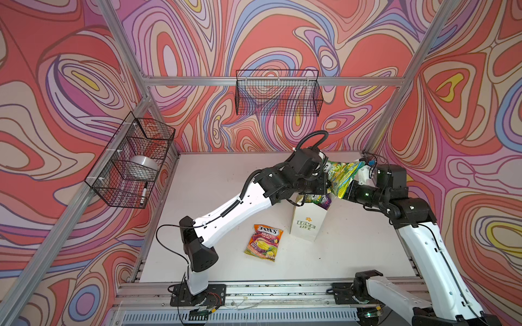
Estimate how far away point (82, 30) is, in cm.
62.9
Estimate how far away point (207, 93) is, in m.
0.988
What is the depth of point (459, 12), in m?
0.693
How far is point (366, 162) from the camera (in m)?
0.621
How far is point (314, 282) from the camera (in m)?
0.785
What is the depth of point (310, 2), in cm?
74.7
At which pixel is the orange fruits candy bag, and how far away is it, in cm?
(264, 241), 84.7 cm
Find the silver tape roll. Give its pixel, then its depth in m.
(146, 160), 0.751 m
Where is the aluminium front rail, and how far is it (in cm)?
(127, 295), 75.6 cm
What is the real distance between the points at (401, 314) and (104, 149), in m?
0.990
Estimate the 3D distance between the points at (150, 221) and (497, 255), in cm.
129.7
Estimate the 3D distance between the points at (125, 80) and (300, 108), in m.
0.803
